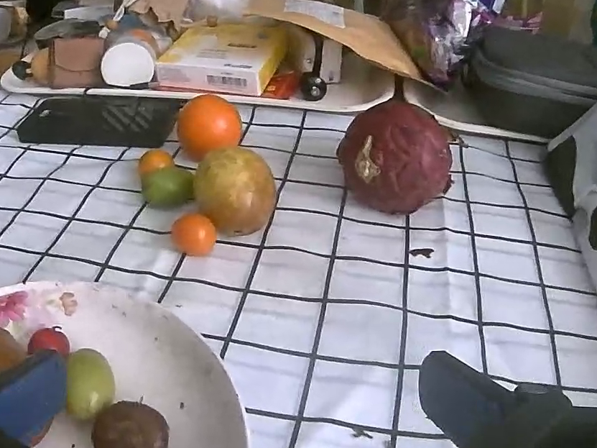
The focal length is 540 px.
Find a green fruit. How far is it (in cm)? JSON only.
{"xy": [90, 375], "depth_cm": 23.4}
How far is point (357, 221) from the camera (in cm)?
36.4
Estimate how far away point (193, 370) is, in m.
0.25
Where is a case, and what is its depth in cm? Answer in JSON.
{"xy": [532, 82], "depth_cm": 39.1}
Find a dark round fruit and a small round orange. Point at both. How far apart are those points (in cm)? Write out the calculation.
Dark round fruit: pixel (129, 433), depth ≈ 21.4 cm
Small round orange: pixel (193, 234), depth ≈ 33.5 cm
Gap in the image plane ≈ 8.4 cm
Depth gap = 33.5 - 21.4 = 12.1 cm
Total distance = √(gap in the image plane² + depth gap²) = √(8.4² + 12.1²) = 14.7 cm
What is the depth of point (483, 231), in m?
0.35
